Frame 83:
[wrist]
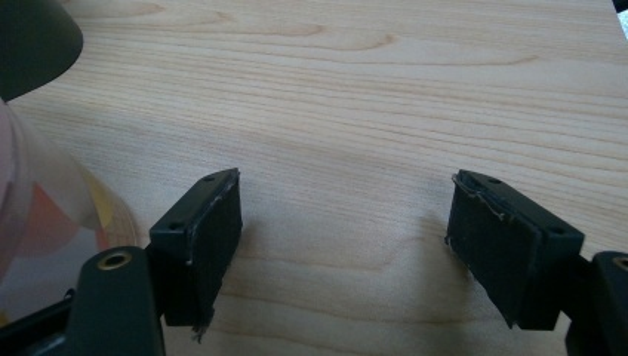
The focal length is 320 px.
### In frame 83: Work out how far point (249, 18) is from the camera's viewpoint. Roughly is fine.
16 cm

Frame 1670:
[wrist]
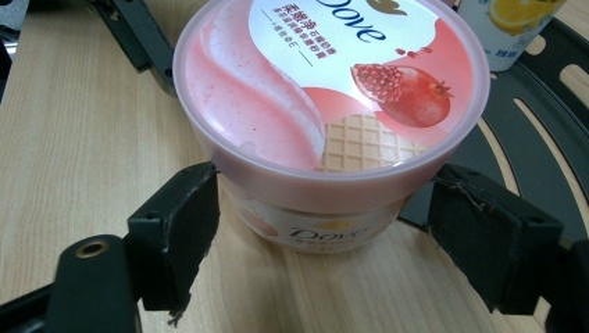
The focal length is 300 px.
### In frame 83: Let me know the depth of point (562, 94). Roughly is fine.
13 cm

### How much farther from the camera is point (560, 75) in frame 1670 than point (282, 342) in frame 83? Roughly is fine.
14 cm

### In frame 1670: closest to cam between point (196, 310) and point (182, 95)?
Point (182, 95)

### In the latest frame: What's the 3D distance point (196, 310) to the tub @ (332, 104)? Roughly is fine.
11 cm

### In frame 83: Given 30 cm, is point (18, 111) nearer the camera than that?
Yes

